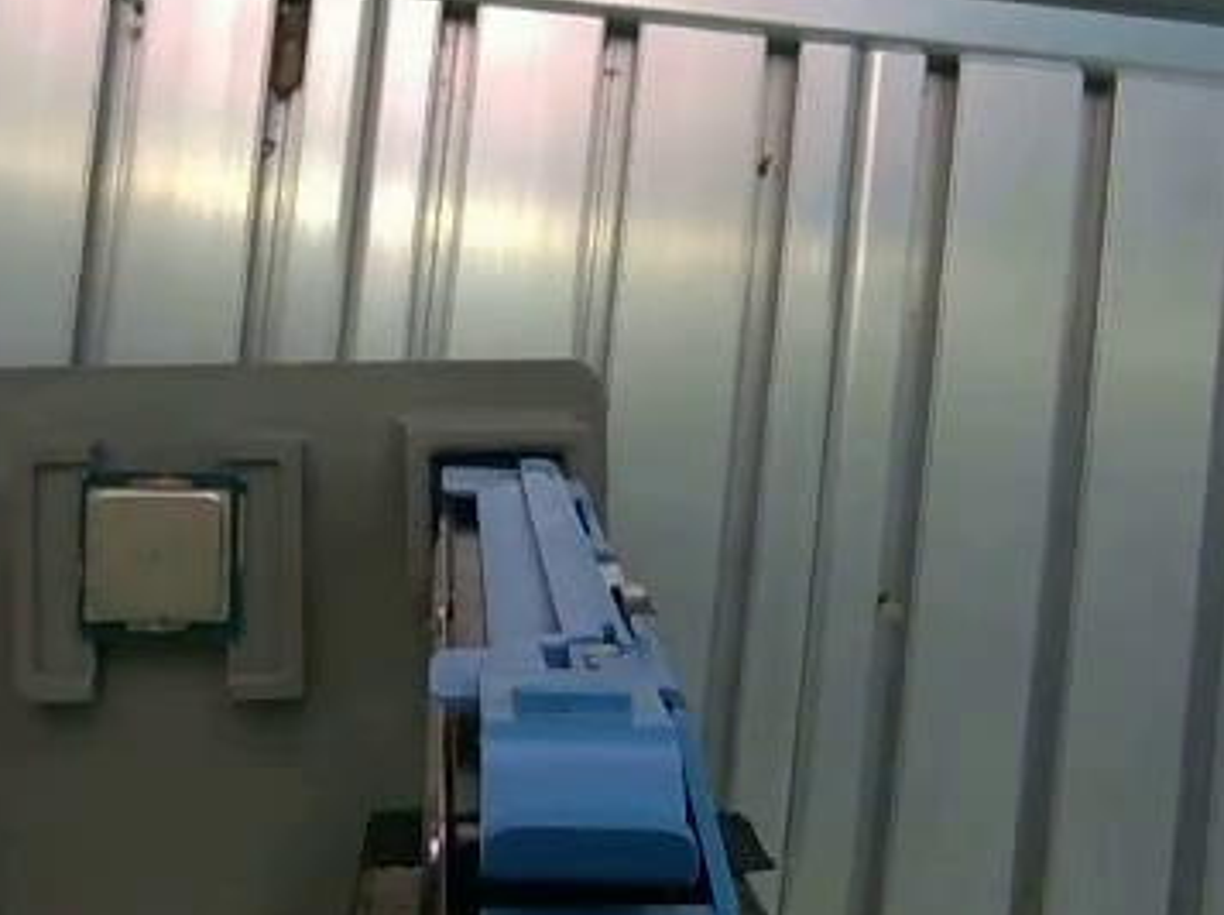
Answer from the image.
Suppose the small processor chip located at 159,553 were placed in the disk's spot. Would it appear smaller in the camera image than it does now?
No.
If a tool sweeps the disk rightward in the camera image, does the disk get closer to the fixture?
No.
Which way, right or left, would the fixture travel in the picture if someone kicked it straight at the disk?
Right.
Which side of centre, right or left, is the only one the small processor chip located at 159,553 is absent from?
Right.
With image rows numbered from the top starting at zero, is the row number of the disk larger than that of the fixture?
Yes.
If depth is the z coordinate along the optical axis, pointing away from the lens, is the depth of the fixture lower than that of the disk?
No.
